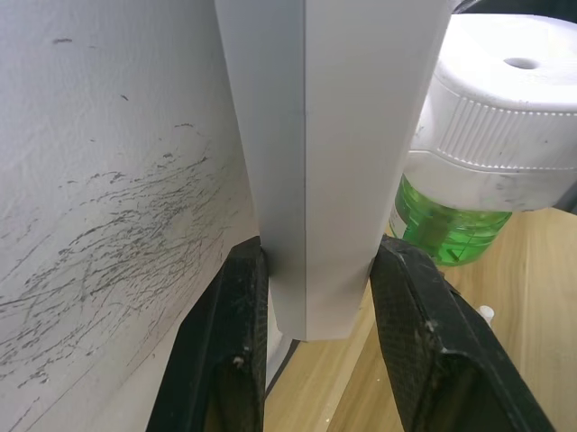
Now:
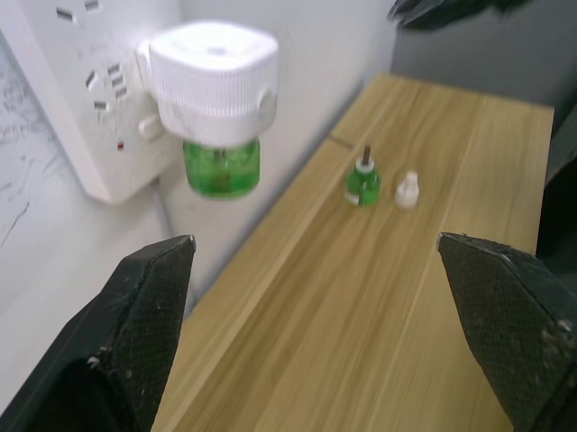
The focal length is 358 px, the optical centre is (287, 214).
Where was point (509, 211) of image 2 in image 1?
out of view
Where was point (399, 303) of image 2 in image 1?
out of view
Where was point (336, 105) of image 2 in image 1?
hidden
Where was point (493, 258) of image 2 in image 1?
on the gripper
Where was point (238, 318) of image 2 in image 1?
out of view
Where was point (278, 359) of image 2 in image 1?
out of view
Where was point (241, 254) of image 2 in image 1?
[279, 394]
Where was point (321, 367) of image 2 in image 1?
out of view
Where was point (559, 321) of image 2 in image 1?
on the gripper
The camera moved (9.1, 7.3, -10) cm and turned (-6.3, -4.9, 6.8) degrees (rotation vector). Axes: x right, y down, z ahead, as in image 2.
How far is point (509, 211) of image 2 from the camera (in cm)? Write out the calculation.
Match in image 1: out of view, so can't triangulate
Depth ~ 43.6 cm
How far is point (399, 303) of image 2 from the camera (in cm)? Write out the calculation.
Match in image 1: out of view, so can't triangulate
Depth ~ 36.0 cm
